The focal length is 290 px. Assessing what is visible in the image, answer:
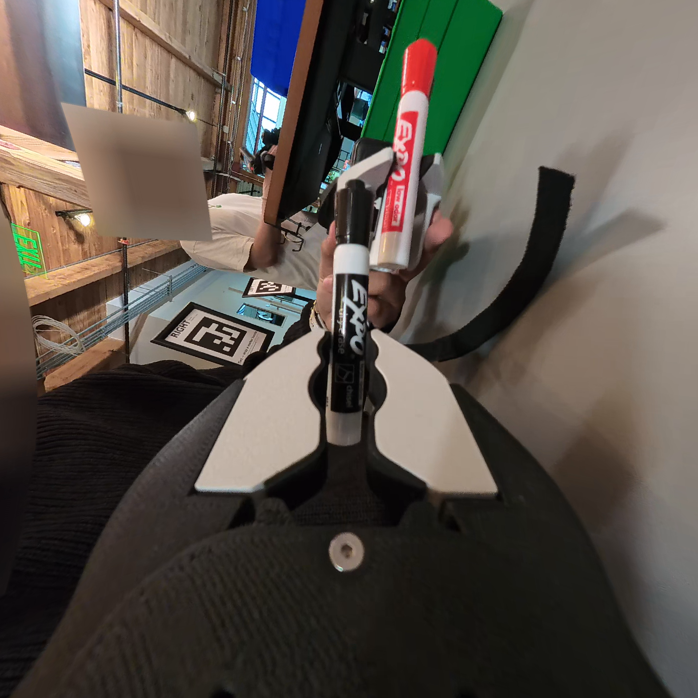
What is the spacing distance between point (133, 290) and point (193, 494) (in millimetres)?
5121

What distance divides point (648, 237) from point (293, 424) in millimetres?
136

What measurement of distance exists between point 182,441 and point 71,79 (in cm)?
280.2

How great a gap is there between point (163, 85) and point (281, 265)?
4635mm

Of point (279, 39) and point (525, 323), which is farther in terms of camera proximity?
point (279, 39)

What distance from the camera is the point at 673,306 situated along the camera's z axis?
3.53 inches

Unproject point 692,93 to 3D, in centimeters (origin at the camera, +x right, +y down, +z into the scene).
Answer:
(12.0, -9.0, 10.2)

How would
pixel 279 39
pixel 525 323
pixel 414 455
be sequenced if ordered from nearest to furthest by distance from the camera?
1. pixel 414 455
2. pixel 525 323
3. pixel 279 39

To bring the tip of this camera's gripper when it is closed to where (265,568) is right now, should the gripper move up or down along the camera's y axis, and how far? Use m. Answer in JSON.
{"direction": "down", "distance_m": 0.043}

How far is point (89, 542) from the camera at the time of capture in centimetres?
20.1

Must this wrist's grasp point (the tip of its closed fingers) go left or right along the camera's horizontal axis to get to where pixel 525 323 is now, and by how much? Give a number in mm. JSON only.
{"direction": "right", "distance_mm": 89}

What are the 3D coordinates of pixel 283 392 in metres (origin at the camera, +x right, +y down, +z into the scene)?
(-0.020, 0.014, 0.091)

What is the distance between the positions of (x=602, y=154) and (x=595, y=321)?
82 millimetres

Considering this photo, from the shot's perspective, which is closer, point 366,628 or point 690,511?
point 366,628

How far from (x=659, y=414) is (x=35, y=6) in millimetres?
2966

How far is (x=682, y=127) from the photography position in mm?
102

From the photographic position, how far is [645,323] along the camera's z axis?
0.096 meters

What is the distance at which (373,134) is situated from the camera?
13.71 inches

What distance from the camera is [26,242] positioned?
242.3 cm

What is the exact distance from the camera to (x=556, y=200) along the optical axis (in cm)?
12.3

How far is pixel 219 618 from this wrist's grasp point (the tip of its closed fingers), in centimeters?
11.4

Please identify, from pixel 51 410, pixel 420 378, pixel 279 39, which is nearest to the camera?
pixel 420 378

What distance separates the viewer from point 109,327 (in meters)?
3.286

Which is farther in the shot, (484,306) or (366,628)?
(484,306)

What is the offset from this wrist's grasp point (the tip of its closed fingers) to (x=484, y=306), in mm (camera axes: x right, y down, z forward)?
(87, -20, 42)

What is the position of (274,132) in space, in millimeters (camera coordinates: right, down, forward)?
(-207, -604, 817)

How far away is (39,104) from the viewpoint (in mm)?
1771
